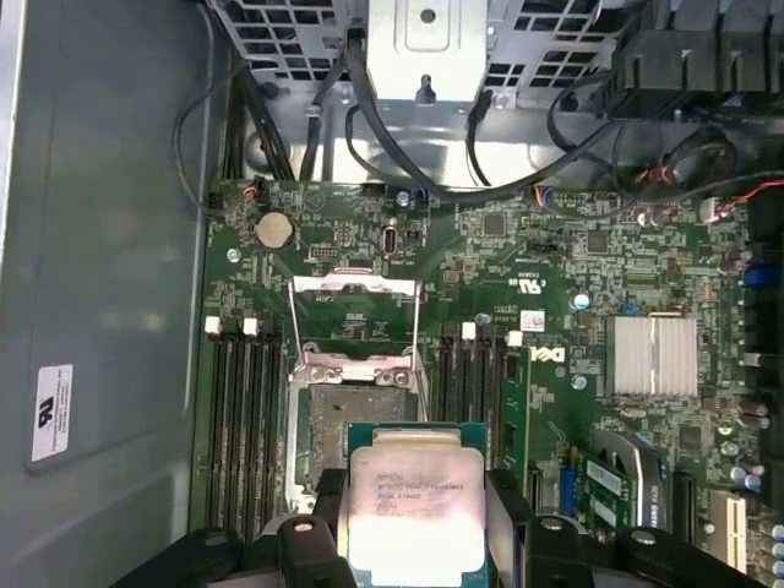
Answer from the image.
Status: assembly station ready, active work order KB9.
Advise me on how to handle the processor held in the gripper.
Hold it gently by its edges.
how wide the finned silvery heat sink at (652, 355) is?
approx. 0.046 m
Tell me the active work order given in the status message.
The active work order is KB9.
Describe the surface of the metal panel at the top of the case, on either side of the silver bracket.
It is perforated with a grid of roughly square holes.
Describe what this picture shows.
A gripper holds a processor above a green Dell motherboard with an open CPU socket, memory slots and cables inside a metal computer case.
